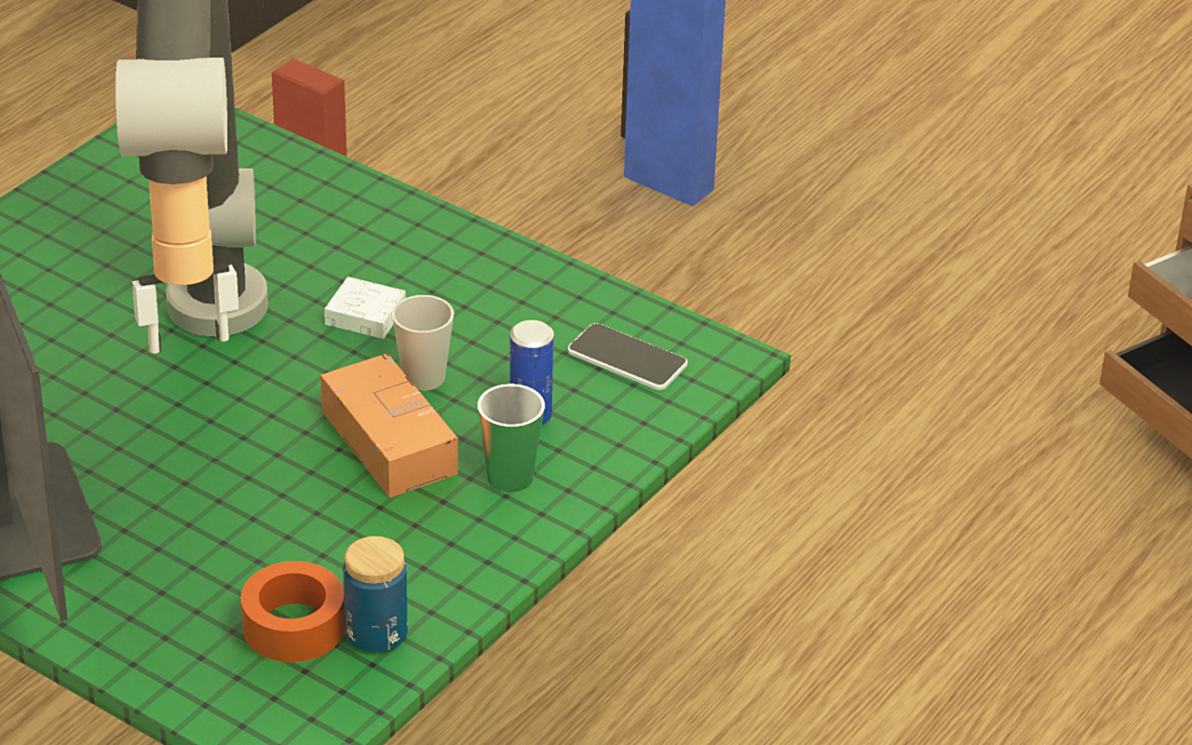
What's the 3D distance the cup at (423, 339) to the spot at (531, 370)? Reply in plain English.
Best guess: 0.15 metres.

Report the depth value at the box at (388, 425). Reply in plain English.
Roughly 3.57 metres from the viewpoint.

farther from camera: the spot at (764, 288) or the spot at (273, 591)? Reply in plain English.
The spot at (764, 288) is further away.

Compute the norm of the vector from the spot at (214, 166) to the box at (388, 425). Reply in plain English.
Close to 0.39 metres.

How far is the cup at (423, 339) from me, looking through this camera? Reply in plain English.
Approximately 3.65 metres.

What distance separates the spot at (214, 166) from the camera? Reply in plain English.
It's roughly 3.65 metres from the lens.

